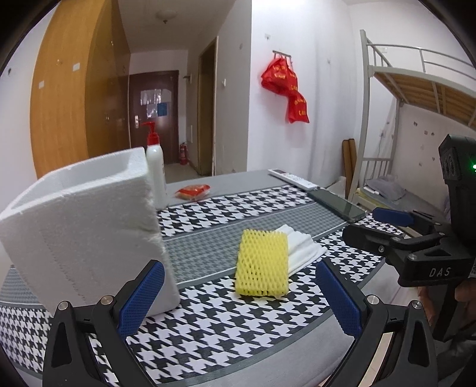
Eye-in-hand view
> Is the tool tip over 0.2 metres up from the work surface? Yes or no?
No
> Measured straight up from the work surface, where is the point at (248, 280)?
0.019 metres
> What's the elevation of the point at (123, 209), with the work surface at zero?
0.141 metres
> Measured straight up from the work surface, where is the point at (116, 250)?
0.108 metres
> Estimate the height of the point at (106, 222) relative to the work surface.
0.134 metres
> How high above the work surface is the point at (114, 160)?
0.151 metres
